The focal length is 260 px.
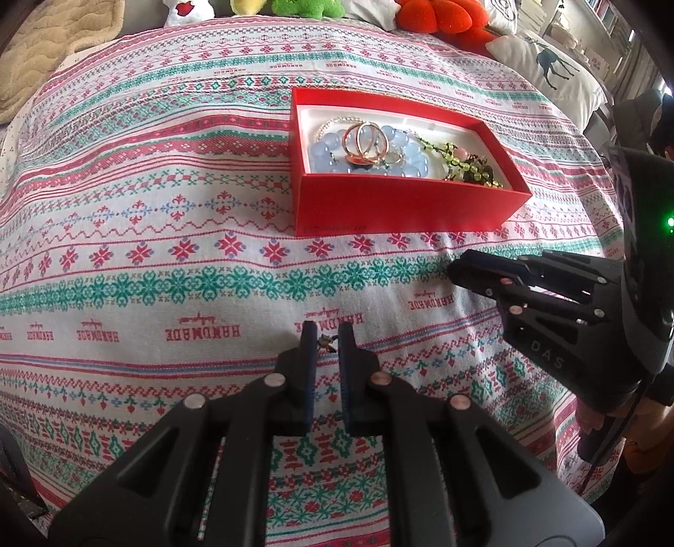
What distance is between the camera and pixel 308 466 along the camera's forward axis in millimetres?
101

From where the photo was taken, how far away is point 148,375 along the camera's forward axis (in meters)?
0.104

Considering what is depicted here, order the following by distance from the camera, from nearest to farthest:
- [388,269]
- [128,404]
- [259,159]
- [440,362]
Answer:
[128,404] → [440,362] → [388,269] → [259,159]

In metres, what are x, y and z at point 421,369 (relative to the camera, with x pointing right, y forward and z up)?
(0.057, 0.139, -0.062)

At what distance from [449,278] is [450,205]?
5.0 centimetres

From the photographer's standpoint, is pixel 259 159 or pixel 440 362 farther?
pixel 259 159

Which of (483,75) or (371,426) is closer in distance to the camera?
(371,426)

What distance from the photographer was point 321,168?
0.460ft

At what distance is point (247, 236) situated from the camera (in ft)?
0.500

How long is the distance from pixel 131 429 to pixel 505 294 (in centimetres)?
21.7

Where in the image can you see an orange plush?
(438, 16)

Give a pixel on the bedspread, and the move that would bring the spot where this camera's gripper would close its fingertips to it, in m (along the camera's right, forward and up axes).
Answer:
(168, 210), offset (-0.099, 0.009, 0.070)

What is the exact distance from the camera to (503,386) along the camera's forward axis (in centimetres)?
13.7

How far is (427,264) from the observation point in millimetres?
172

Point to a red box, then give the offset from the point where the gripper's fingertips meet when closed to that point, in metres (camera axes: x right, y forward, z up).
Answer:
[404, 210], offset (0.049, 0.024, 0.070)

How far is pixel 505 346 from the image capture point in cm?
15.1

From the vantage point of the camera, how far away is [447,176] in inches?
6.34

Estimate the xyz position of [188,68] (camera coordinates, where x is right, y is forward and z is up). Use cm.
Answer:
(-17.7, 22.6, 25.4)

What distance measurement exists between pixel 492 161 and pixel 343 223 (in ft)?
0.500

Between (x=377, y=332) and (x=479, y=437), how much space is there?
0.095m
